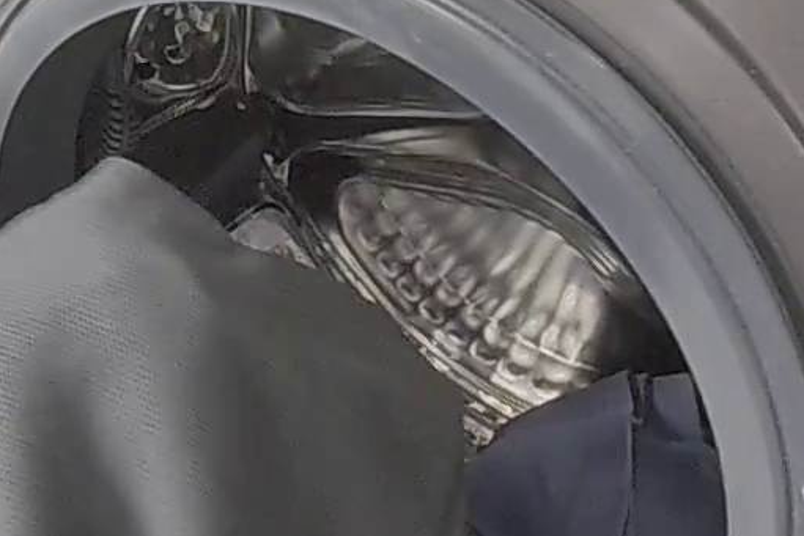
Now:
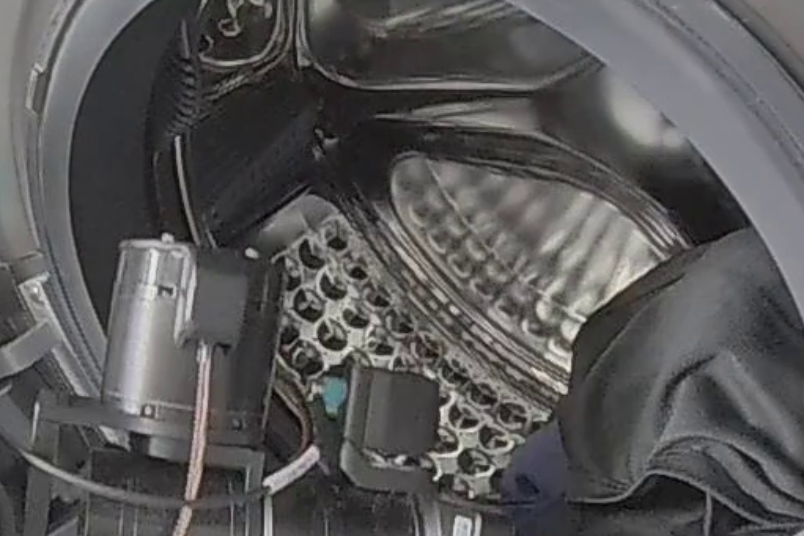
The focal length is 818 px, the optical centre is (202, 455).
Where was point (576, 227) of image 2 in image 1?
[525, 251]
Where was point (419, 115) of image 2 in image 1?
[366, 142]
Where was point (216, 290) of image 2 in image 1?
moved
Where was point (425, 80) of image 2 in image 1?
[372, 107]
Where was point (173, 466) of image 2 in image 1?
moved
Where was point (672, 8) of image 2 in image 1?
[549, 56]
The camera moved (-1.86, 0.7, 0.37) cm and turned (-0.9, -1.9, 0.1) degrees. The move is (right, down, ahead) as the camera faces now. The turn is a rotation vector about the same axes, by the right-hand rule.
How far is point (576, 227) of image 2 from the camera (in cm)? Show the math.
In image 1: (525, 251)
Lens distortion: too large to triangulate
Depth ~ 47.5 cm
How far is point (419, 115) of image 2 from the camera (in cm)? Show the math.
In image 1: (366, 142)
Lens distortion: too large to triangulate
Depth ~ 51.8 cm
